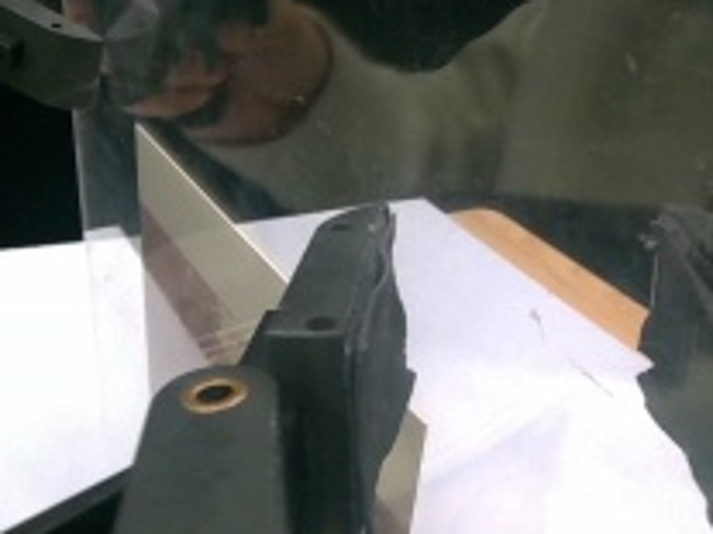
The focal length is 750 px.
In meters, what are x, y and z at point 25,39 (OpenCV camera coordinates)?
(-0.088, -0.062, 0.213)

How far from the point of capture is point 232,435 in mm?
66

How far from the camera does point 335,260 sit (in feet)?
0.301

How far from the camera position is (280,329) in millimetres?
78

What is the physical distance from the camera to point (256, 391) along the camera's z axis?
0.071 meters

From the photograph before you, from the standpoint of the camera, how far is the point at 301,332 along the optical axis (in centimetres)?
7.6

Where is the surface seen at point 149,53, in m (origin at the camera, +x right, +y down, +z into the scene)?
(-0.051, -0.054, 0.195)

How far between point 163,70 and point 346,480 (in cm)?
14.1

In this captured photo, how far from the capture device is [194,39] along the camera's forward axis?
173mm

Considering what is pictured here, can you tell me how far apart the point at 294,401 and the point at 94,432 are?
1.316 ft

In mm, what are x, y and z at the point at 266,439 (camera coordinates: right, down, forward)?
(-7, 14, 65)

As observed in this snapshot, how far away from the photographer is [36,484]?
16.13 inches

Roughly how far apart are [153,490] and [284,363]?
1.9cm

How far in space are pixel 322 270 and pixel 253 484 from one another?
34 mm

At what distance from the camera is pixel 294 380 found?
0.076 meters

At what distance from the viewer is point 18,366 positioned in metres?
0.486
